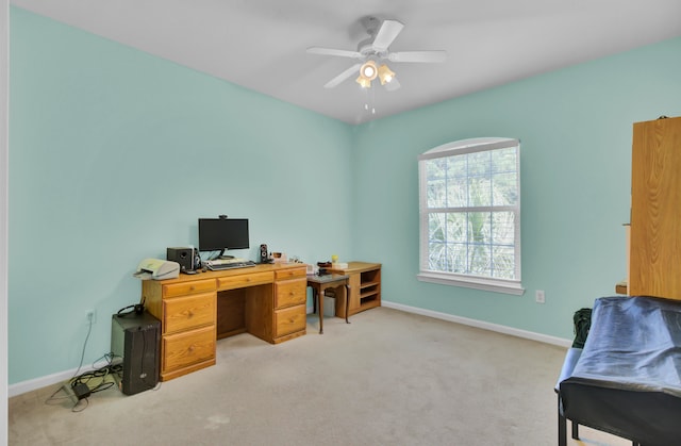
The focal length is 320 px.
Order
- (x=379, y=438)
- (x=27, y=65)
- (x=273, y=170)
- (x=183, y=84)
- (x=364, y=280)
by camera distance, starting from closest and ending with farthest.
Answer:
(x=379, y=438)
(x=27, y=65)
(x=183, y=84)
(x=273, y=170)
(x=364, y=280)

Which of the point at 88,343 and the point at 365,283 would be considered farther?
the point at 365,283

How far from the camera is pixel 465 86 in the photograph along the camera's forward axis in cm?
354

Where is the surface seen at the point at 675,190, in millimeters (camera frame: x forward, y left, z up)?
(1588, -1673, 165)

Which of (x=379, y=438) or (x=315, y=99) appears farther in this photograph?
(x=315, y=99)

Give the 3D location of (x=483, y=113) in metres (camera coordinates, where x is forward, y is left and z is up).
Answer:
(3.66, -1.65, 1.26)

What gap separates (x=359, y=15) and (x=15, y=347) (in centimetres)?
340

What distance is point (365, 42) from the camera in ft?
7.95

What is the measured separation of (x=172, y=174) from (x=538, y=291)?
3851 millimetres

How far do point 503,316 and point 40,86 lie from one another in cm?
465

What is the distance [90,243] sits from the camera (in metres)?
2.55

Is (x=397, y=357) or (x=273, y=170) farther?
(x=273, y=170)

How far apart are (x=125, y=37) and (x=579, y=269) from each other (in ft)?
14.9

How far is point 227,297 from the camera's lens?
11.2 feet

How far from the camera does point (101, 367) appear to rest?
2594 millimetres

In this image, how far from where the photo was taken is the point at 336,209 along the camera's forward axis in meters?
4.71

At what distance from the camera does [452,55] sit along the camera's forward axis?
2859mm

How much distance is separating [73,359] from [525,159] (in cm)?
449

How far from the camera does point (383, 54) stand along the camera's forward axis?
246 centimetres

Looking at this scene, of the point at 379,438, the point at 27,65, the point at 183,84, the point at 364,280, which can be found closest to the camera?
the point at 379,438

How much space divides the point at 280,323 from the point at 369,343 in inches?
36.6

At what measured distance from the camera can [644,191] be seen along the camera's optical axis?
5.47ft

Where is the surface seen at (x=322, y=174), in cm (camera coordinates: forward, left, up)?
(451, 25, 69)
